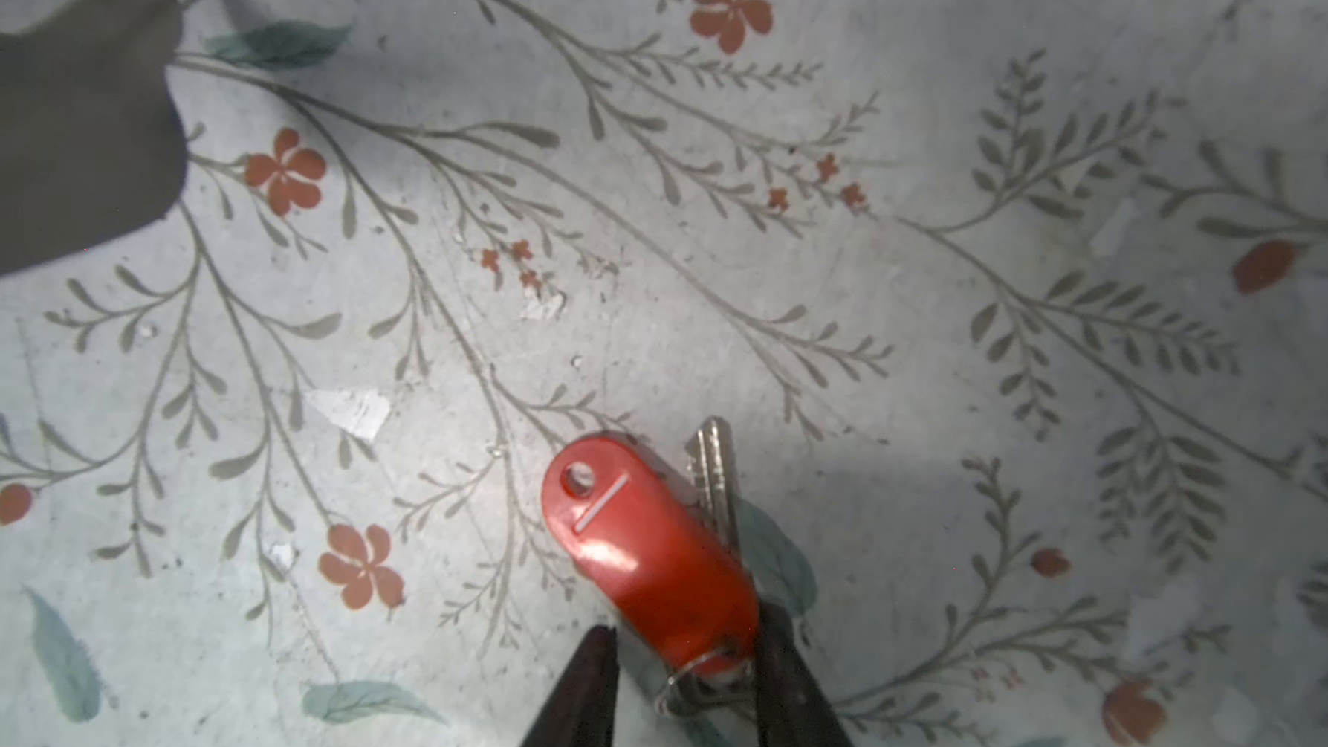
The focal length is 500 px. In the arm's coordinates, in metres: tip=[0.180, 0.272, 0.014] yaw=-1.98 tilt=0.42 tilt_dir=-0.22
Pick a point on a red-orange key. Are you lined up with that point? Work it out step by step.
Red-orange key: at (666, 573)
Spot straight below the gripper: (682, 654)
Error right in the image ≈ -0.002 m
Error up in the image ≈ 0.015 m
Image right, in the arm's axes = (cos(yaw), sin(yaw)) = (cos(-1.98), sin(-1.98)) = (-0.398, -0.917)
Image up, in the arm's axes = (-sin(yaw), cos(yaw)) = (0.917, -0.398)
Move = error right × image right + error up × image up = -0.002 × (-0.398, -0.917) + 0.015 × (0.917, -0.398) = (0.015, -0.004) m
Goal = tip + move = (0.180, 0.272) + (0.015, -0.004) = (0.195, 0.268) m
Length of the move = √(0.015² + (-0.004)²) = 0.016 m
Lined up (within 0.02 m)? 0.016 < 0.02, so yes
